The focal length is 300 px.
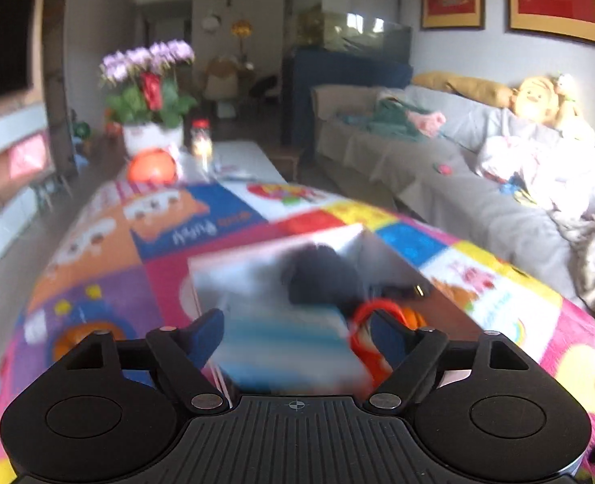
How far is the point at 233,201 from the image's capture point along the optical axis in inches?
19.50

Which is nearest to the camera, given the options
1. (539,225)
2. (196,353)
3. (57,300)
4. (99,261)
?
(196,353)

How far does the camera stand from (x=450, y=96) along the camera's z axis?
147.8cm

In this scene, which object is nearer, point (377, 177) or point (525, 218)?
point (525, 218)

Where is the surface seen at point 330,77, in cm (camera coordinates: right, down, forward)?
(23.6, -115.9, 190.6)

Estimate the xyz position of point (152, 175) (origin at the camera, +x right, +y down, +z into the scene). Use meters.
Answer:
(-0.396, -0.181, 0.748)

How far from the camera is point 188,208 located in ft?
1.501

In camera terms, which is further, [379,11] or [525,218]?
[379,11]

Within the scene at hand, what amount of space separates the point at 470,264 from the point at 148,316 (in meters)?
0.420

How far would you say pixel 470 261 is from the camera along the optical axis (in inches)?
15.37

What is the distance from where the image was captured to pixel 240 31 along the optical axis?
4014mm

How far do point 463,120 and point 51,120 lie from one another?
2930 mm

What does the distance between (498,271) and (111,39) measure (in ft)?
14.536

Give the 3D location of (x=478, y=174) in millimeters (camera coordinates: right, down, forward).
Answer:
(724, -267, 1035)

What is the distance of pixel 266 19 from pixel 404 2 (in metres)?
2.978

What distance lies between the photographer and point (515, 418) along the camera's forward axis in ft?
0.148

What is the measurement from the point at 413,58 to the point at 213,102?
2.547 meters

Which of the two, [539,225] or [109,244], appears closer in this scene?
[109,244]

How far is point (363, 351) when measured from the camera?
217mm

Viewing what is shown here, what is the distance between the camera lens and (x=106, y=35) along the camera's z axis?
2.533m

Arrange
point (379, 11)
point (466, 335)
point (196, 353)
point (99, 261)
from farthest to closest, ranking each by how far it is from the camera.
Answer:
1. point (379, 11)
2. point (99, 261)
3. point (466, 335)
4. point (196, 353)

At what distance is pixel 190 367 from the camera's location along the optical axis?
7.2 centimetres

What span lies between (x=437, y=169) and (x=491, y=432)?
1.159 m
